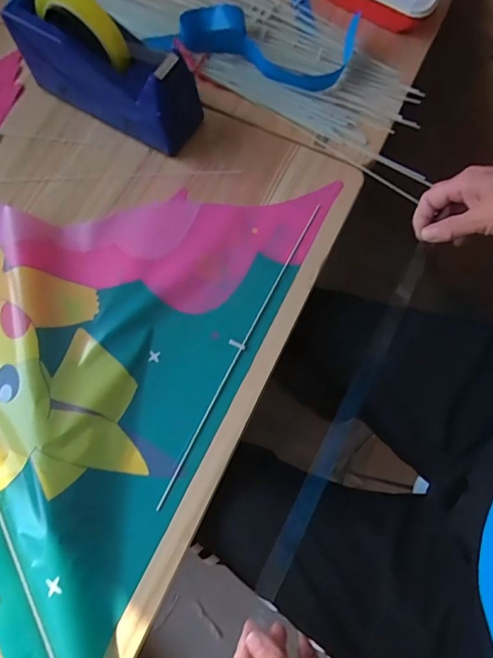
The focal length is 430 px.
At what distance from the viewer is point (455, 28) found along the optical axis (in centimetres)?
58.6

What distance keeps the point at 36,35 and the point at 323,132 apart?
320 millimetres

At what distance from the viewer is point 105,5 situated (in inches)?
22.85

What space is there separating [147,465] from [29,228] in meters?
0.28

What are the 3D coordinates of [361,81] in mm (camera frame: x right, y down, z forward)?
(141, -302, 528)

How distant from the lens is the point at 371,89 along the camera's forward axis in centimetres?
52.4

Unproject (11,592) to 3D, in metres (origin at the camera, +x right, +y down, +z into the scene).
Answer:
(-0.203, 0.227, 0.375)

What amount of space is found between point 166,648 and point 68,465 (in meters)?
0.61

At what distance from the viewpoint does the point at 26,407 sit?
0.41 m

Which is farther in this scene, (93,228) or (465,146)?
(465,146)

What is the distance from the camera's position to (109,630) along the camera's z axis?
372mm

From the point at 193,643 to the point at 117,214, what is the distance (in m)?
0.79

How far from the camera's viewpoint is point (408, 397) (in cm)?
45.1

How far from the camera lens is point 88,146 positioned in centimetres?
51.9

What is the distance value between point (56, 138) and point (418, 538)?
578 mm

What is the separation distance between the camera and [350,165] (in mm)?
502

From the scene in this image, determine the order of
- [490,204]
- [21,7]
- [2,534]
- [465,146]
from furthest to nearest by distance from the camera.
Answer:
[465,146], [21,7], [2,534], [490,204]

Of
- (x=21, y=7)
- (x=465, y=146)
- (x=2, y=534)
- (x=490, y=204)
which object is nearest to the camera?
(x=490, y=204)

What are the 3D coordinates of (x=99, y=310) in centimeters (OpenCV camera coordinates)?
(-15.4, -1.9, 45.7)

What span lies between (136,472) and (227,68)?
0.48m

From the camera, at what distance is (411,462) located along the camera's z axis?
0.47 meters

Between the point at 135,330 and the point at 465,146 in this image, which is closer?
the point at 135,330

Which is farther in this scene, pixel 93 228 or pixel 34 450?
pixel 93 228
